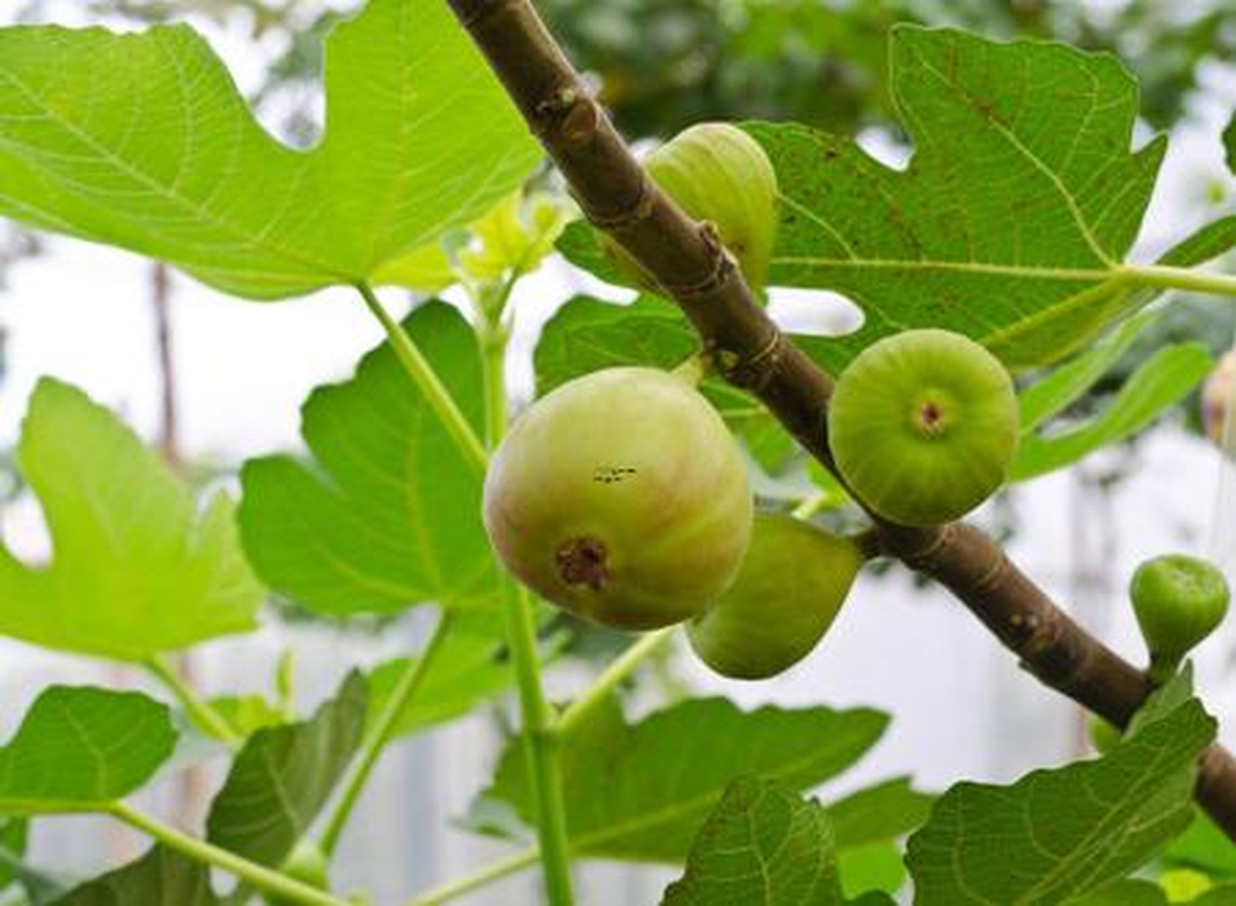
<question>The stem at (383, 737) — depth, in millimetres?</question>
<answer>About 742 millimetres.</answer>
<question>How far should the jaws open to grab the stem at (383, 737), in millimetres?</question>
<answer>4 millimetres</answer>
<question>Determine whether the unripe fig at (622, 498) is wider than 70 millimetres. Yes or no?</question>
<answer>No.</answer>
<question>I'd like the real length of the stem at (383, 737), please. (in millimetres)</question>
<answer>close to 69 millimetres</answer>
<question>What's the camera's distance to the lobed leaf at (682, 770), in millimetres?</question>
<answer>769 millimetres from the camera.</answer>
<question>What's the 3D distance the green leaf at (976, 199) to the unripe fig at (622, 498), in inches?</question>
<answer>6.0 inches</answer>
